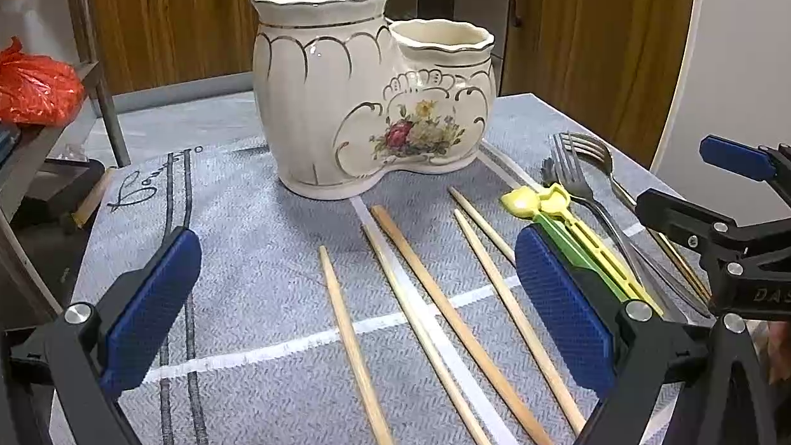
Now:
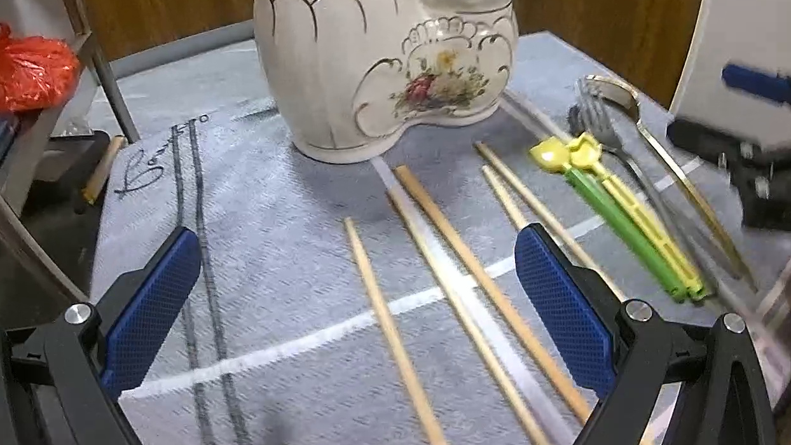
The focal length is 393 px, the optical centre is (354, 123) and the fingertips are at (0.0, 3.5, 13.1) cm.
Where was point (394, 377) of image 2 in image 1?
[351, 389]
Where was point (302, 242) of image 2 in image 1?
[279, 264]
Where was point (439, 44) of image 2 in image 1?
[418, 93]
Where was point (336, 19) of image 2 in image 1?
[325, 63]
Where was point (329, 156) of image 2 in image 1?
[311, 191]
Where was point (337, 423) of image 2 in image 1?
[294, 427]
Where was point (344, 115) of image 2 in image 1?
[326, 153]
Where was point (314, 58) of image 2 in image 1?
[302, 98]
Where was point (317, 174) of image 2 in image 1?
[299, 208]
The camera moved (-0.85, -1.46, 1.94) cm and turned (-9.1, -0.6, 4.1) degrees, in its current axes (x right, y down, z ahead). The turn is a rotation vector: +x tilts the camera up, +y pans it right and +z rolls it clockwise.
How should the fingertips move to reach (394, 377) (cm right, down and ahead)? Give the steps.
Same point in image 1: (351, 389)
Lens distortion: large, but it mostly cancels out here
Corrected for the turn = (351, 389) rotated by (9.1, 0.6, -4.1) degrees = (370, 306)
Parallax in y = 306 - 377 = -71 px
Pixels from centre = 306 - 123 = 183 px
Depth = (focal length * move down - pixels from centre * move ahead) / parallax = (393 * (-1.46) - 183 * 1.94) / (-71) = (-573.78 - 355.02) / (-71) = -928.8 / (-71) = 13.1 cm
Right of the camera: about 1.6 cm
Down from the camera: about 10.0 cm
From the fingertips = (right, down, depth) - fingertips = (1.6, 10.0, 13.1) - (0.0, 3.5, 13.1) = (1.6, 6.5, 0.0) cm
Between the fingers? no
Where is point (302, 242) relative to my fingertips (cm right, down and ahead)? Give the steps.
Same point in image 1: (279, 264)
Lens distortion: too large to triangulate
Depth: about 19.9 cm
Right of the camera: about -2.7 cm
Down from the camera: about 6.3 cm
From the fingertips = (right, down, depth) - fingertips = (-2.7, 6.3, 19.9) - (0.0, 3.5, 13.1) = (-2.7, 2.8, 6.8) cm
Between the fingers? no
